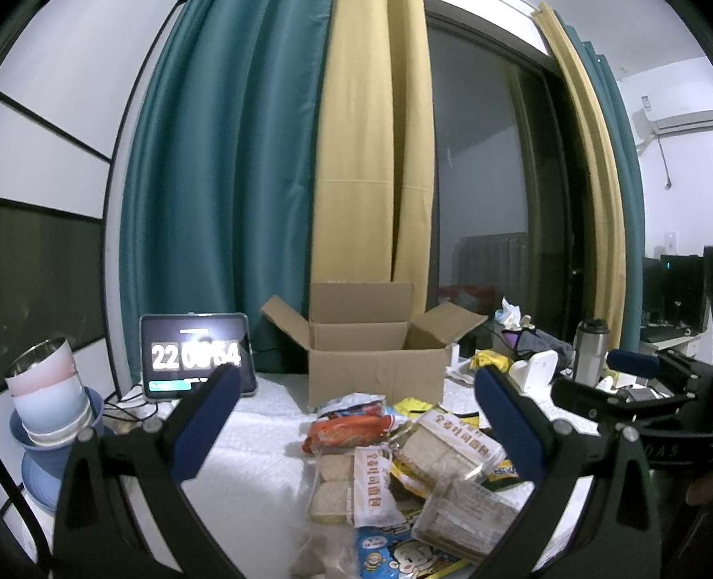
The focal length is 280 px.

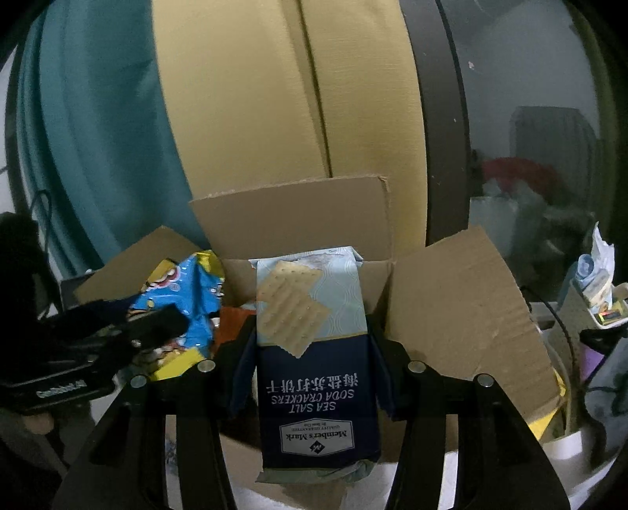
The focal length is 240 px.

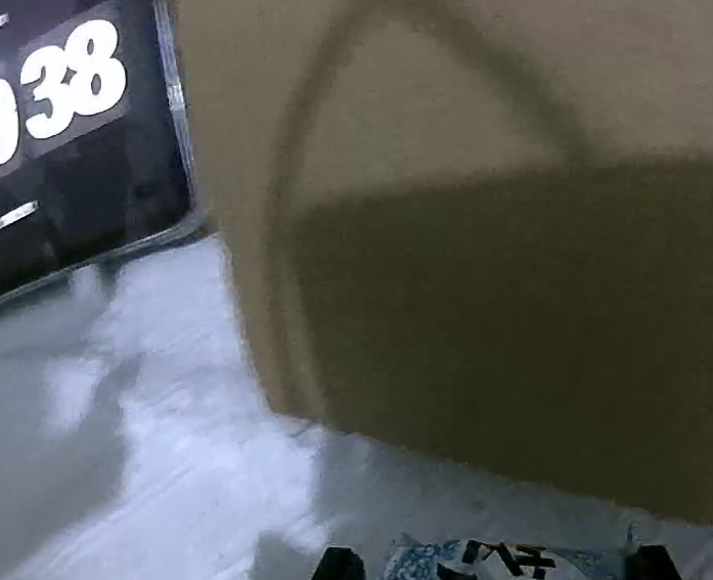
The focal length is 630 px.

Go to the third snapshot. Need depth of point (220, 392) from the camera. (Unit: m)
Point (220, 392) sits about 0.204 m away.
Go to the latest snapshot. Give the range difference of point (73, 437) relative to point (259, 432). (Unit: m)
I'd say 0.032 m.
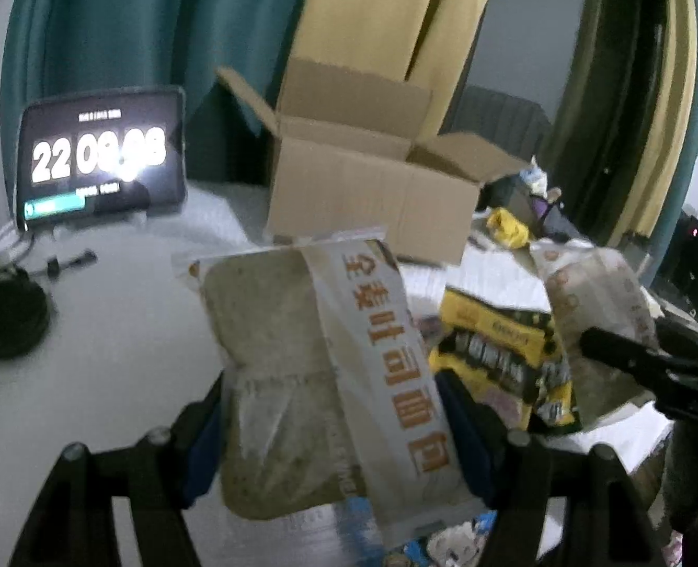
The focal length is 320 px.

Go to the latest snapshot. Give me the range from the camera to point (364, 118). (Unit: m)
0.523 m, roughly.
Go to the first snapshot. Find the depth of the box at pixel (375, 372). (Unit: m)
Estimated at 0.489 m.
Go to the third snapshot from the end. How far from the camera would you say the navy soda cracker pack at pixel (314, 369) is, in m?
Estimated at 0.095 m.
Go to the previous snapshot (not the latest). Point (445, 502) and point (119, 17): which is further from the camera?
I think point (119, 17).
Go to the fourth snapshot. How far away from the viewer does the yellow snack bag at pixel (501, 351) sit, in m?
0.237 m from the camera.
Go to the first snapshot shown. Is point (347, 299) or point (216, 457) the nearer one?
point (216, 457)
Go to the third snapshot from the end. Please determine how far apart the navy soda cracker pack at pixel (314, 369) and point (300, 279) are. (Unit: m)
0.045 m or so.
